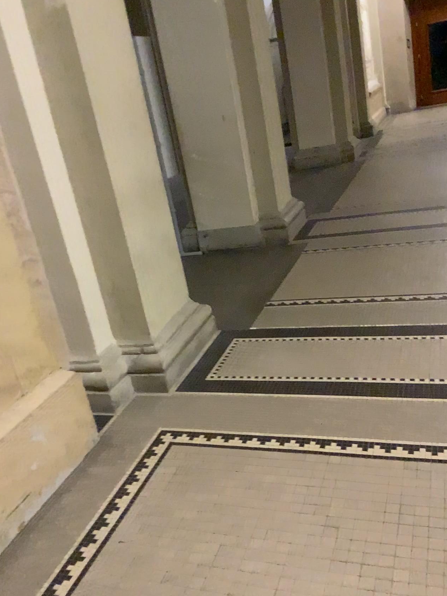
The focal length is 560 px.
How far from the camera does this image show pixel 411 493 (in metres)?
1.88

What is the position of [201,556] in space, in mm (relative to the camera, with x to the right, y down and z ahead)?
(-69, 814, 1779)

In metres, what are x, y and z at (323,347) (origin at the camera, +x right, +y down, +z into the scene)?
(0.53, 0.26, 3.00)

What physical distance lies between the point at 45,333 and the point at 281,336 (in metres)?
1.40

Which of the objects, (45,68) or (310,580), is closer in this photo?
(310,580)

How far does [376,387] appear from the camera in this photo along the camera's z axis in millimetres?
2530

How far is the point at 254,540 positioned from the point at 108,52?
2122 mm

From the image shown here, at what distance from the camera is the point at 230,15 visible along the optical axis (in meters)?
4.58

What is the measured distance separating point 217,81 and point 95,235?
8.37 feet

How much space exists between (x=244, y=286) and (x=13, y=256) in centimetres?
232

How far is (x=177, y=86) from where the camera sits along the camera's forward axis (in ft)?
15.9

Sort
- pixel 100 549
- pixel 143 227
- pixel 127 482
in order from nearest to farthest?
1. pixel 100 549
2. pixel 127 482
3. pixel 143 227

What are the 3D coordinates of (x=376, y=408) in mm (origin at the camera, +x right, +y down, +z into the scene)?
(640, 460, 2375)

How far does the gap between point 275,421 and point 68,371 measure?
1.05 m

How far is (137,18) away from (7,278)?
1.64m

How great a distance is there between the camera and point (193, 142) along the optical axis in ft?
16.3

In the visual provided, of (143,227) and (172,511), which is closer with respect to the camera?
(172,511)

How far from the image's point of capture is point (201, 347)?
320 centimetres

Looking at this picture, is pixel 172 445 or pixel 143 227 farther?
pixel 143 227

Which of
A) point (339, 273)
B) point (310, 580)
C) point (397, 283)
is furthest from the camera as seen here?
point (339, 273)

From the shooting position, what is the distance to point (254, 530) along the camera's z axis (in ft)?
6.06

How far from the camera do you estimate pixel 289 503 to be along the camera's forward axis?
1.94 meters

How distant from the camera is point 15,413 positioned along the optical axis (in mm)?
2074
